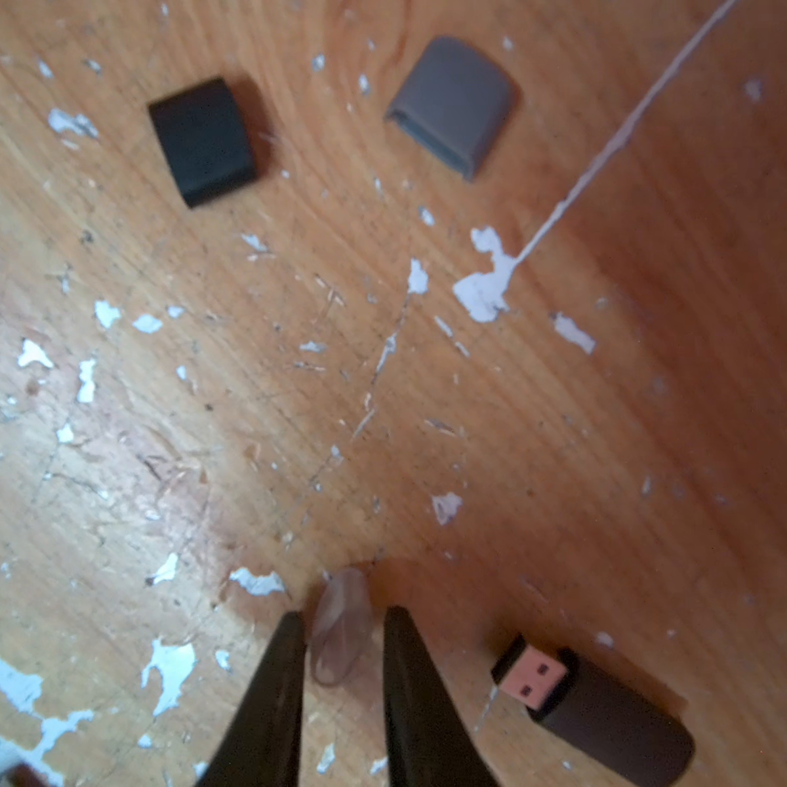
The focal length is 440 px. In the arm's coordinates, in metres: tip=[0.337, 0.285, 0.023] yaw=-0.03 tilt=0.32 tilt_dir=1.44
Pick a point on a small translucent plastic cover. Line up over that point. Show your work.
Small translucent plastic cover: pixel (341, 641)
Going straight down, the gripper lands at: (349, 631)
Error right in the image ≈ -0.002 m
Error up in the image ≈ -0.003 m
Image right, in the arm's axes = (cos(yaw), sin(yaw)) = (cos(-0.03), sin(-0.03)) = (1.000, -0.030)
Image up, in the arm's axes = (-sin(yaw), cos(yaw)) = (0.030, 1.000)
Move = error right * image right + error up * image up = -0.002 * (1.000, -0.030) + (-0.003) * (0.030, 1.000) = (-0.002, -0.003) m
Goal = tip + move = (0.337, 0.285) + (-0.002, -0.003) = (0.335, 0.282) m
Length of the move = sqrt((-0.002)^2 + (-0.003)^2) = 0.004 m
Lined up before the move (within 0.02 m)? 0.004 < 0.02, so yes
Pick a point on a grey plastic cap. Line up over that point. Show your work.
Grey plastic cap: pixel (452, 103)
Going straight down, the gripper lands at: (349, 631)
Error right in the image ≈ 0.017 m
Error up in the image ≈ 0.099 m
Image right, in the arm's axes = (cos(yaw), sin(yaw)) = (cos(-0.03), sin(-0.03)) = (1.000, -0.030)
Image up, in the arm's axes = (-sin(yaw), cos(yaw)) = (0.030, 1.000)
Move = error right * image right + error up * image up = 0.017 * (1.000, -0.030) + 0.099 * (0.030, 1.000) = (0.020, 0.098) m
Goal = tip + move = (0.337, 0.285) + (0.020, 0.098) = (0.357, 0.383) m
Length of the move = sqrt(0.020^2 + 0.098^2) = 0.100 m
Lined up before the move (within 0.02 m)? 0.100 >= 0.02, so no
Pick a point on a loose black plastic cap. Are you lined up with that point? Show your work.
Loose black plastic cap: pixel (203, 139)
Going straight down, the gripper lands at: (349, 631)
Error right in the image ≈ -0.027 m
Error up in the image ≈ 0.091 m
Image right, in the arm's axes = (cos(yaw), sin(yaw)) = (cos(-0.03), sin(-0.03)) = (1.000, -0.030)
Image up, in the arm's axes = (-sin(yaw), cos(yaw)) = (0.030, 1.000)
Move = error right * image right + error up * image up = -0.027 * (1.000, -0.030) + 0.091 * (0.030, 1.000) = (-0.024, 0.092) m
Goal = tip + move = (0.337, 0.285) + (-0.024, 0.092) = (0.313, 0.377) m
Length of the move = sqrt((-0.024)^2 + 0.092^2) = 0.095 m
Lined up (within 0.02 m)? 0.095 >= 0.02, so no
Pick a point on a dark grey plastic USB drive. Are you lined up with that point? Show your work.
Dark grey plastic USB drive: pixel (610, 723)
Going straight down, the gripper lands at: (349, 631)
Error right in the image ≈ 0.060 m
Error up in the image ≈ -0.022 m
Image right, in the arm's axes = (cos(yaw), sin(yaw)) = (cos(-0.03), sin(-0.03)) = (1.000, -0.030)
Image up, in the arm's axes = (-sin(yaw), cos(yaw)) = (0.030, 1.000)
Move = error right * image right + error up * image up = 0.060 * (1.000, -0.030) + (-0.022) * (0.030, 1.000) = (0.059, -0.024) m
Goal = tip + move = (0.337, 0.285) + (0.059, -0.024) = (0.396, 0.261) m
Length of the move = sqrt(0.059^2 + (-0.024)^2) = 0.064 m
Lined up (within 0.02 m)? 0.064 >= 0.02, so no
